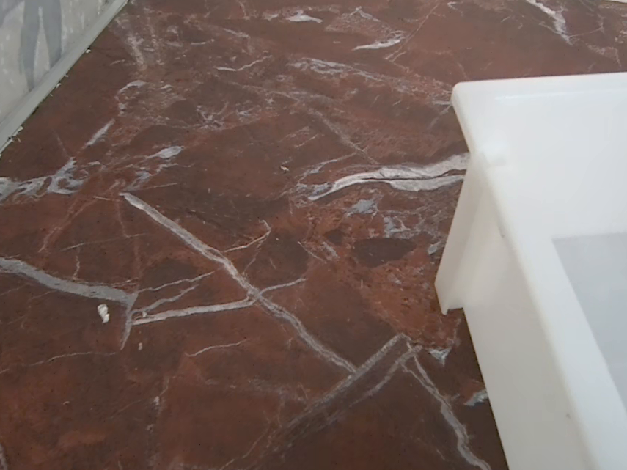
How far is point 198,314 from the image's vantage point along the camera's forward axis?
207mm

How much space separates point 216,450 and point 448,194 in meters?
0.150

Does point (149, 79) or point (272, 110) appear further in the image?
point (149, 79)

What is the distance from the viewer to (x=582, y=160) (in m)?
0.184

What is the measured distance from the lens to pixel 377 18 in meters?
0.335

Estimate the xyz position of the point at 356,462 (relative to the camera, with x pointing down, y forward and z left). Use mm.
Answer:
(73, 171, -15)

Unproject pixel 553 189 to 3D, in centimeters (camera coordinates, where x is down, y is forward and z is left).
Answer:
(-1.7, 19.5, -9.7)

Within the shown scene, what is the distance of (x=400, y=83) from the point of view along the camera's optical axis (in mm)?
293

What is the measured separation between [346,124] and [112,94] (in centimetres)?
14.0

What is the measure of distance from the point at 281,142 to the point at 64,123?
12.3 cm

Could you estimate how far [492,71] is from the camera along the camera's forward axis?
29.7 centimetres

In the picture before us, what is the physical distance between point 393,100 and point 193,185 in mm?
122

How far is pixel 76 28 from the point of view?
41.7cm

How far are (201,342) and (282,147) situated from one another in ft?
0.357

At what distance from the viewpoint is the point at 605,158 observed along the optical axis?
184 millimetres

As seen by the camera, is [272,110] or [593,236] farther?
[272,110]

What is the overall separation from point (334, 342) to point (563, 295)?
0.326 feet

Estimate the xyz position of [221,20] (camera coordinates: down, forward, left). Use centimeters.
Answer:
(-13.7, 33.8, 6.2)

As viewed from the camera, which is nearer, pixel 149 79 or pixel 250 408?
pixel 250 408

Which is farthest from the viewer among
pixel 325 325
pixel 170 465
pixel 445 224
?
pixel 445 224

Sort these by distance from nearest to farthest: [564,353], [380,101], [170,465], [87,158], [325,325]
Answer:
1. [564,353]
2. [170,465]
3. [325,325]
4. [87,158]
5. [380,101]

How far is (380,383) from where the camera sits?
18.7 cm

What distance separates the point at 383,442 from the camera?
0.175 meters
